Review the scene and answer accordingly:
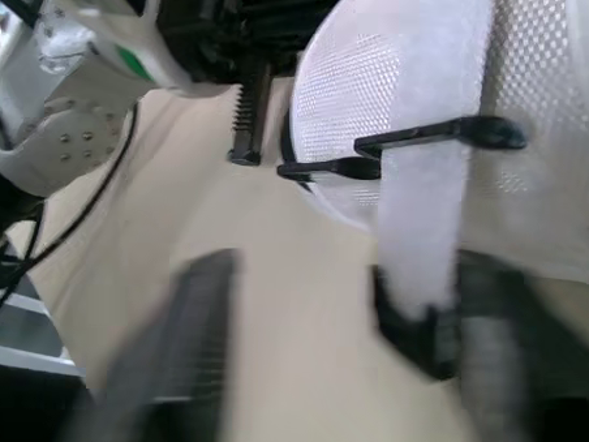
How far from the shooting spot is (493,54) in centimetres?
7.8

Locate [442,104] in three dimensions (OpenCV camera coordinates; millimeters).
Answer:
(24, -18, 81)

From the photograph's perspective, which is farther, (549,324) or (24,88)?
(24,88)

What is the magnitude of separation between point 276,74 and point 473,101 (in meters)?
0.152

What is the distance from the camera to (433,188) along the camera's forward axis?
84 mm

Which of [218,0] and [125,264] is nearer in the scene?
[218,0]

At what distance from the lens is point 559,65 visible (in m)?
0.073

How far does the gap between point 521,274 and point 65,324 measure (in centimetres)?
26.4

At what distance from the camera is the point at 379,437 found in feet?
0.435

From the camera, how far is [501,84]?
0.078 m

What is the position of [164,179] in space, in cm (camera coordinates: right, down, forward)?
(-7.0, -2.2, 27.2)

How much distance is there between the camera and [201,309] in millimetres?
78

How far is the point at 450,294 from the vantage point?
0.086 metres

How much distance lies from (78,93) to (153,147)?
0.188ft

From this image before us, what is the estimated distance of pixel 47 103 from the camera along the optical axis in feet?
0.807

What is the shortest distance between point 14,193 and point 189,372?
9.83 inches

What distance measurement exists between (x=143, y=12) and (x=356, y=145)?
12.0cm

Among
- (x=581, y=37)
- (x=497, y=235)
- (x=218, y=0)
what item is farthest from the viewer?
(x=218, y=0)

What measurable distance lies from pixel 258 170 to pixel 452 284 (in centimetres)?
14.0

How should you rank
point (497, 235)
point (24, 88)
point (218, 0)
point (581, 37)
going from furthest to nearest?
point (24, 88)
point (218, 0)
point (497, 235)
point (581, 37)

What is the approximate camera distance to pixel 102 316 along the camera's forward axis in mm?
261

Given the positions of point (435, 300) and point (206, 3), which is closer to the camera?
point (435, 300)

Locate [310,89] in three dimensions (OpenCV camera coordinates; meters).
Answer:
(0.004, -0.037, 0.145)
